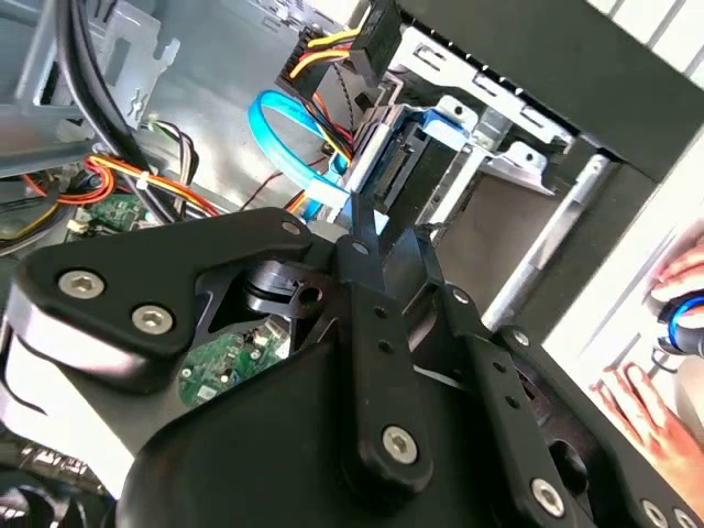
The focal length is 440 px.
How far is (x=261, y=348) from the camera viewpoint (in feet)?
1.166

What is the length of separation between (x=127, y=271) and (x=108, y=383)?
1.9cm

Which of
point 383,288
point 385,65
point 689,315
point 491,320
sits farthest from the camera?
point 689,315

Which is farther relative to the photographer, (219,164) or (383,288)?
(219,164)

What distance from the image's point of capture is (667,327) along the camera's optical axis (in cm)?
37.1

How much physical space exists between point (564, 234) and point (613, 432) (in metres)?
0.102

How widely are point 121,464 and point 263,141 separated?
5.07 inches

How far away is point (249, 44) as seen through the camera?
0.988 feet

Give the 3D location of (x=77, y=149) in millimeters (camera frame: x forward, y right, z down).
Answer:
(268, -170, -70)

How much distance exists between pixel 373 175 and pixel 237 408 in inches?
5.54

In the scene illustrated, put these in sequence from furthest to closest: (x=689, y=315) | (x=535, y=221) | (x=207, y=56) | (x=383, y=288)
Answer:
(x=689, y=315) > (x=207, y=56) > (x=535, y=221) > (x=383, y=288)

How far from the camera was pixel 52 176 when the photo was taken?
27.2 cm

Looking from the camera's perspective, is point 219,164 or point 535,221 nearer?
point 535,221

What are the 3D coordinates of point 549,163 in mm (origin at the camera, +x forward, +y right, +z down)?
(177, 81, -40)

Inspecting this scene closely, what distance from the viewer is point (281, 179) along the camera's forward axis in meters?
0.333

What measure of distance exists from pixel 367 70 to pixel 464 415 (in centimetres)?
10.7

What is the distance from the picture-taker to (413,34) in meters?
0.152

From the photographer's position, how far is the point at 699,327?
0.352 meters

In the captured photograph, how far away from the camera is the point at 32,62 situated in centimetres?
19.3

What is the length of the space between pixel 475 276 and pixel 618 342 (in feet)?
0.749

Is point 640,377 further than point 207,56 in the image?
Yes

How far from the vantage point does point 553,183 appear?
173 mm

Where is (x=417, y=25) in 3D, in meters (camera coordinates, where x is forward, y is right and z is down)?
(0.150, 0.023, -0.082)
